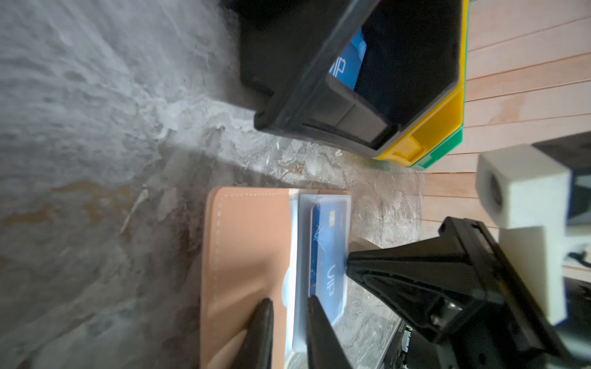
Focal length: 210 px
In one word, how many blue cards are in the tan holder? One
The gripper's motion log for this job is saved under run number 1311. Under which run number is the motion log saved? The motion log is saved under run number 1311.
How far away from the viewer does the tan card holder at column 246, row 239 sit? Roughly 0.084 m
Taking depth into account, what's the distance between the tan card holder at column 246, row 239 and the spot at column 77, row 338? Roughly 0.056 m
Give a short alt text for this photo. Black gripper at a tan card holder
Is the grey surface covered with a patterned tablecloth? No, it's bare.
